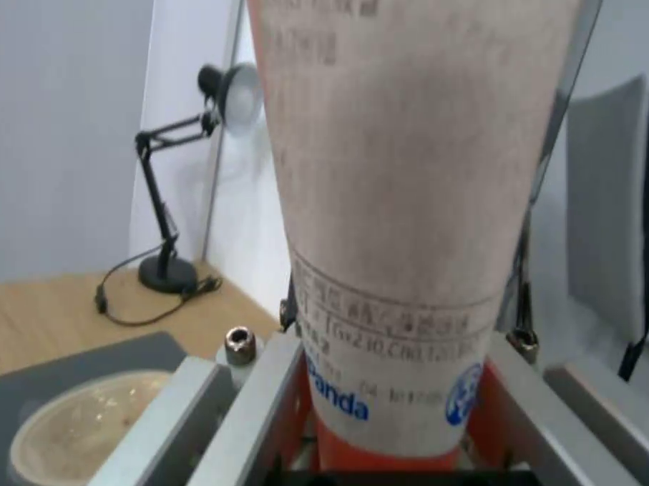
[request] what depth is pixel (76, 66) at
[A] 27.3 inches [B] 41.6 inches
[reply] [B]
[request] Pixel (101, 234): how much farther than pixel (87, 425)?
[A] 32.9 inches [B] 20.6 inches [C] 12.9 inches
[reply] [A]
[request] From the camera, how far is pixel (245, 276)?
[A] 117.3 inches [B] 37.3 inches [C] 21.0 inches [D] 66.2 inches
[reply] [B]
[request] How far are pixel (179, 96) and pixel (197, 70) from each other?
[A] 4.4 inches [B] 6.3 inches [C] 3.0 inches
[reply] [A]
